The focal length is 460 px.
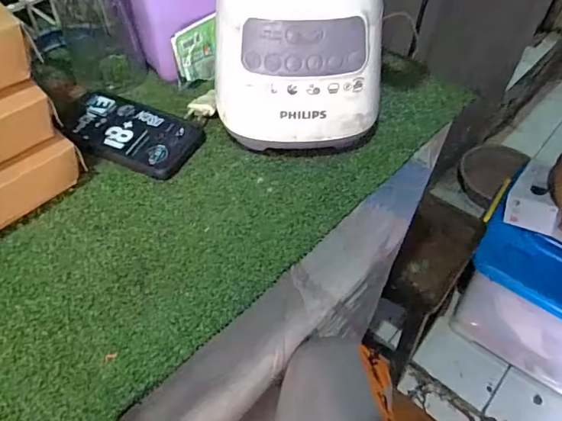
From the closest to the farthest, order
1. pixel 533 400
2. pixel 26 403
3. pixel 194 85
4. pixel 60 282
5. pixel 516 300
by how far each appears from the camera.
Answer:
1. pixel 26 403
2. pixel 60 282
3. pixel 194 85
4. pixel 516 300
5. pixel 533 400

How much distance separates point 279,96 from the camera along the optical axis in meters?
0.400

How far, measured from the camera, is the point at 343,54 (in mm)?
382

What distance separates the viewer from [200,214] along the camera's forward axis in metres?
0.406

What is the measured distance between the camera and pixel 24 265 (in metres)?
0.370

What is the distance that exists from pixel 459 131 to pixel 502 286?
82.1 cm

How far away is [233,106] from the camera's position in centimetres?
41.9

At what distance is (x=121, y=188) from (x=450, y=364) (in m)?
1.230

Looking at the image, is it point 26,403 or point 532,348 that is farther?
point 532,348

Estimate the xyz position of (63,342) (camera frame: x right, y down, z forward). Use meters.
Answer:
(-0.156, 0.094, 0.330)

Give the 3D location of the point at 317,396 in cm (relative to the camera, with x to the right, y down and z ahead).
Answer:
(4.2, 21.6, 53.3)

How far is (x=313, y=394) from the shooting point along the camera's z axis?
537mm

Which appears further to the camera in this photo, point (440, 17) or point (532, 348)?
point (532, 348)

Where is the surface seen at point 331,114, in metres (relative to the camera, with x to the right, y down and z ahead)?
(0.045, -0.086, 0.411)

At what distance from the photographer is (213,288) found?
0.360 m

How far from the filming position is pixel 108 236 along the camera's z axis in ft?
1.272

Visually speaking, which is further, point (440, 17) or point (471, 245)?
point (471, 245)

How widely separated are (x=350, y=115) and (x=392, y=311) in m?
1.100

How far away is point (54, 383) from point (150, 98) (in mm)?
313

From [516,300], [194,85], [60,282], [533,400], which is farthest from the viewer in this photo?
[533,400]

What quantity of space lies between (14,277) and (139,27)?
291mm

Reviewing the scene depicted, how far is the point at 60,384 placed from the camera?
311 millimetres

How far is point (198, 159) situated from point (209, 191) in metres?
0.042
